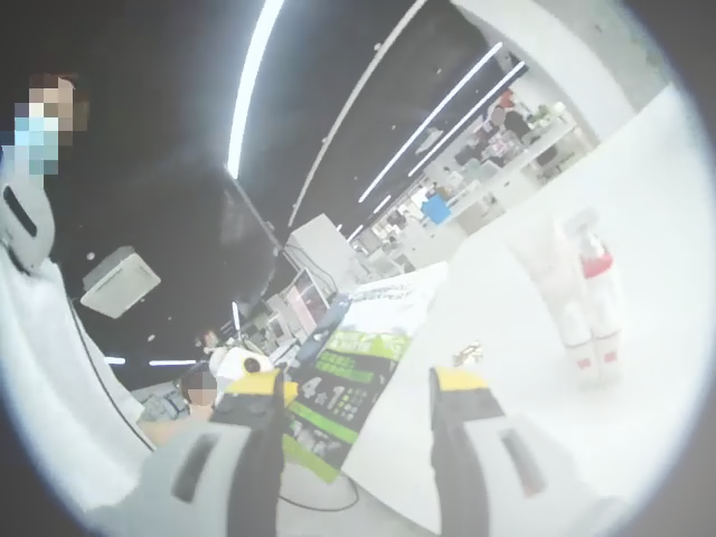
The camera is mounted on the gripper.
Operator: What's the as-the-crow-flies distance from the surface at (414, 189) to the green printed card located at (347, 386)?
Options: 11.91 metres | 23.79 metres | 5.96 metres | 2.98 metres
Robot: 5.96 metres
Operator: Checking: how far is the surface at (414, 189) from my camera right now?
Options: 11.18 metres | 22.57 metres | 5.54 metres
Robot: 5.54 metres
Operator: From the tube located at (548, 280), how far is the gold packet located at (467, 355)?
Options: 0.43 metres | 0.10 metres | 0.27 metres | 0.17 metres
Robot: 0.27 metres
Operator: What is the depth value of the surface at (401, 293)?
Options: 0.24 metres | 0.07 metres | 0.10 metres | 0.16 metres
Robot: 0.16 metres
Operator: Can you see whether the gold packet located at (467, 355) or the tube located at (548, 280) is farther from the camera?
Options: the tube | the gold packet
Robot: the gold packet
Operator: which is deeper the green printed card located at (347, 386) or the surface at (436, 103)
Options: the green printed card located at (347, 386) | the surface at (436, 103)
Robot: the surface at (436, 103)
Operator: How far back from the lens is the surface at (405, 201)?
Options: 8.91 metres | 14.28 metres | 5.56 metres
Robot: 5.56 metres
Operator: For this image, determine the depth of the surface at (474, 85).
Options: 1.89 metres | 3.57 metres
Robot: 3.57 metres
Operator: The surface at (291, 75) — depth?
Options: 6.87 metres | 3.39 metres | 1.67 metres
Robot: 1.67 metres
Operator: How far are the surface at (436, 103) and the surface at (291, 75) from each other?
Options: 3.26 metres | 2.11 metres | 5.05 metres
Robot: 3.26 metres
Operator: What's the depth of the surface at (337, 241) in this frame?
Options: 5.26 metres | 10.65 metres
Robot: 5.26 metres
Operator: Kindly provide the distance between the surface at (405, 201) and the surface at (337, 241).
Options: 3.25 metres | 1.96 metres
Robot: 1.96 metres
